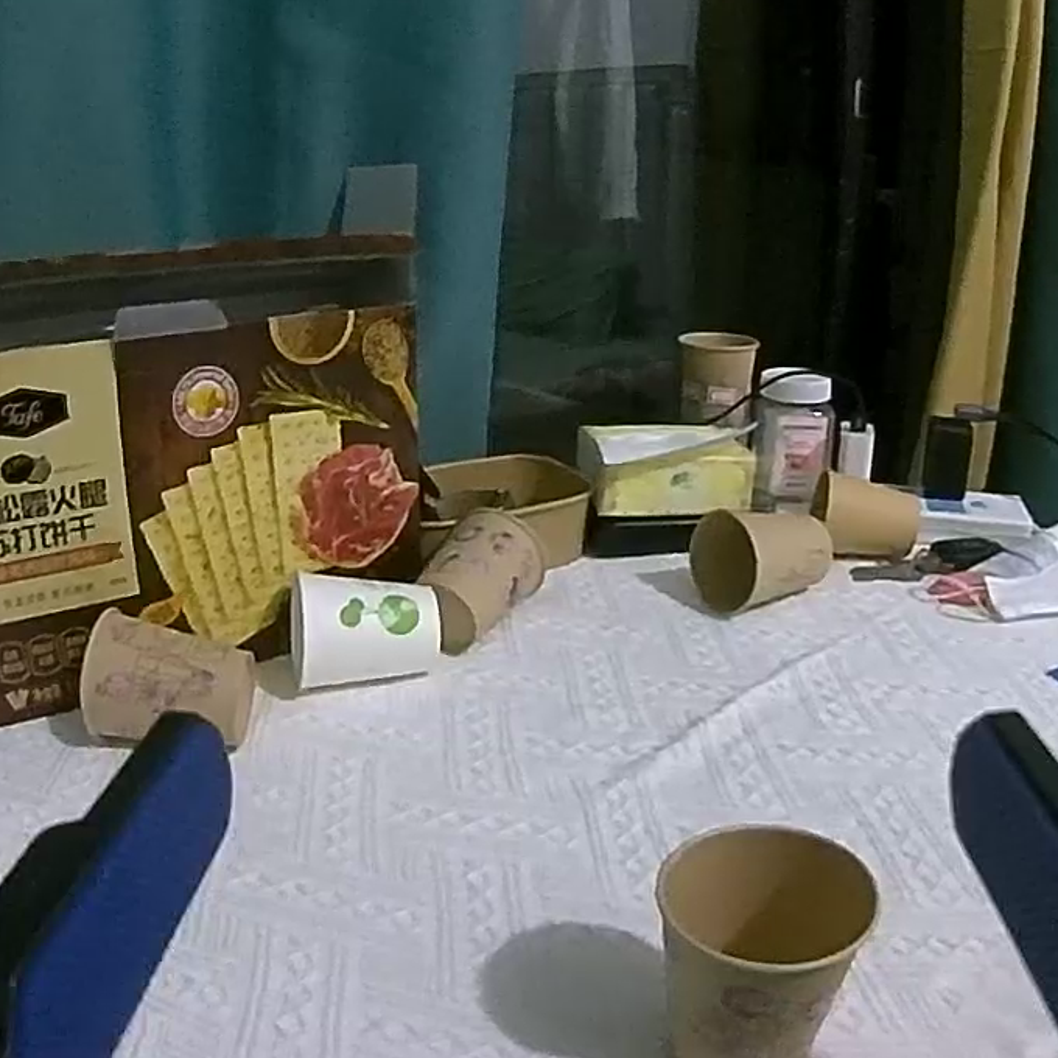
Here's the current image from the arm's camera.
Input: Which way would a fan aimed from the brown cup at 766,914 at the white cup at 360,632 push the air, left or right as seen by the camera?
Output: left
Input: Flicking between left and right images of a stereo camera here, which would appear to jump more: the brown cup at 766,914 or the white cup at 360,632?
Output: the brown cup
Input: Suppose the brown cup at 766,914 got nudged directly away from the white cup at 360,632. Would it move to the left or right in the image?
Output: right
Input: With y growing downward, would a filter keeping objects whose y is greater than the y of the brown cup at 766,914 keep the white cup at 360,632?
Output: no
